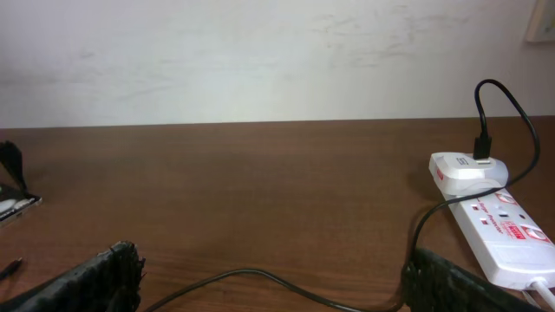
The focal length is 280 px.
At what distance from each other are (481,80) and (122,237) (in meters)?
0.660

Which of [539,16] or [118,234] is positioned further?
[539,16]

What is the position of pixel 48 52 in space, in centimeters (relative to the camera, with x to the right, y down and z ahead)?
(-52.4, -23.7, 64.4)

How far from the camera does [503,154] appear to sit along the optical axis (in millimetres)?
440

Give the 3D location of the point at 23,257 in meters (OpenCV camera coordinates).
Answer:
(-0.305, 0.125, 0.339)

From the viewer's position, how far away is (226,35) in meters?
0.564

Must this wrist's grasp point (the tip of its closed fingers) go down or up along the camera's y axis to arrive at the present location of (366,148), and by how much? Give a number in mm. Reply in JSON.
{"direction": "up", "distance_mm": 46}

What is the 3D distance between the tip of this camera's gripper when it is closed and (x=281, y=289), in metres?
0.201

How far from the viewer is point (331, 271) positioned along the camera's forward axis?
0.284m

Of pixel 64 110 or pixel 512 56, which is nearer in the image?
pixel 512 56

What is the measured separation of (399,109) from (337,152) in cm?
19.5

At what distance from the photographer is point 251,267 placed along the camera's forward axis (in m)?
0.298

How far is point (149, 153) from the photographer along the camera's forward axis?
0.560 meters

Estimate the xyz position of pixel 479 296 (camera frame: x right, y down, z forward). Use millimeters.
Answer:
(46, 32, 63)

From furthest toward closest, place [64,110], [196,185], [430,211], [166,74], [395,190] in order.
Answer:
1. [64,110]
2. [166,74]
3. [196,185]
4. [395,190]
5. [430,211]

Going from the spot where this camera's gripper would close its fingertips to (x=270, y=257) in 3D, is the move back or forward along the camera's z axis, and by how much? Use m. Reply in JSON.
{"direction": "forward", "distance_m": 0.211}

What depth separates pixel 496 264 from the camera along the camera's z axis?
0.247 metres

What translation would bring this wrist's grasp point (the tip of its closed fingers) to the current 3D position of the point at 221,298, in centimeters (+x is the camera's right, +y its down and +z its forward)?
(-5.1, 10.3, 17.4)

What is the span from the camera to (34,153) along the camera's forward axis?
0.614 meters

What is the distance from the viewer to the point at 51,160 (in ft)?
1.886

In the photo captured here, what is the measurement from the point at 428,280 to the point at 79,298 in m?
0.093

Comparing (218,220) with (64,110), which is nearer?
(218,220)

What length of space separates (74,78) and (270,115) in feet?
1.573

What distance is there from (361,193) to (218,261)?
20.7 centimetres

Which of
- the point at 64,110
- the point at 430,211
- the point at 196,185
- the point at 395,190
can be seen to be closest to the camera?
the point at 430,211

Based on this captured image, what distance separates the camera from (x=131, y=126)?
0.702 metres

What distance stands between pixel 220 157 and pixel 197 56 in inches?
9.27
